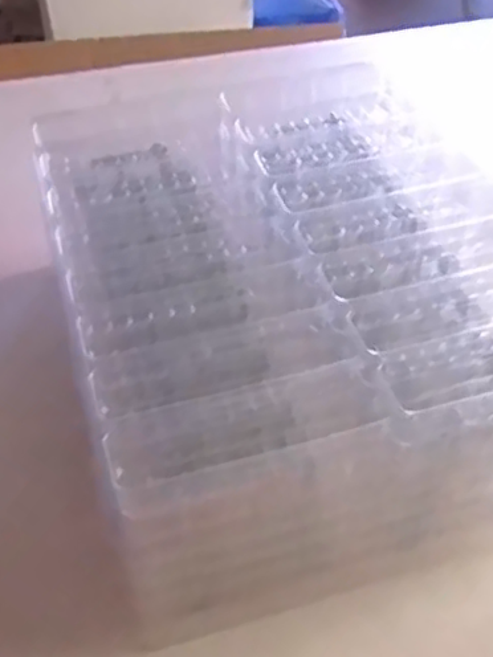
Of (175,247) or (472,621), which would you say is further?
(175,247)

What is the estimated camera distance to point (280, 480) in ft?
1.477

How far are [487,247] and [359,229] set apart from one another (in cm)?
10.0

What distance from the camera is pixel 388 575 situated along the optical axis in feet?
1.773

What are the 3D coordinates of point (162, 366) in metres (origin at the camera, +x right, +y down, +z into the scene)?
(-0.056, 0.026, 0.520)

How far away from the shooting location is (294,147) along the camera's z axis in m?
0.719

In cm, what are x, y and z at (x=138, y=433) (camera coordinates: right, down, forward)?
(-6.7, 6.6, 47.9)

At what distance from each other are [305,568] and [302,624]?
0.134 feet

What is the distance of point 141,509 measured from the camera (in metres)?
0.436

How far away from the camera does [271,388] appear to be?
50.3 centimetres

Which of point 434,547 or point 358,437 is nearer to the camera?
point 358,437

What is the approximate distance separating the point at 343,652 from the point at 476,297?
268 mm

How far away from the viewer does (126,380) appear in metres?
0.508

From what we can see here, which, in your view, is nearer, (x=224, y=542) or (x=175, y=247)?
(x=224, y=542)

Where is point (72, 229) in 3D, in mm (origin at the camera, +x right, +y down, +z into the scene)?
(-139, -78, 641)

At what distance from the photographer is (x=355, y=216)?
2.066 feet

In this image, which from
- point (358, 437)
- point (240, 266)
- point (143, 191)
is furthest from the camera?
point (143, 191)

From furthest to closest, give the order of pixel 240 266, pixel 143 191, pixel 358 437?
pixel 143 191, pixel 240 266, pixel 358 437

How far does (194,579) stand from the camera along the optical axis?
1.539ft

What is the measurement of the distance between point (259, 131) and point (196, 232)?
0.485 ft

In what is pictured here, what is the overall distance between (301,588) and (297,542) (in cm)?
7.1

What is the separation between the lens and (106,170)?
0.707 meters

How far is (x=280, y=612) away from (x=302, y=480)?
0.123 metres
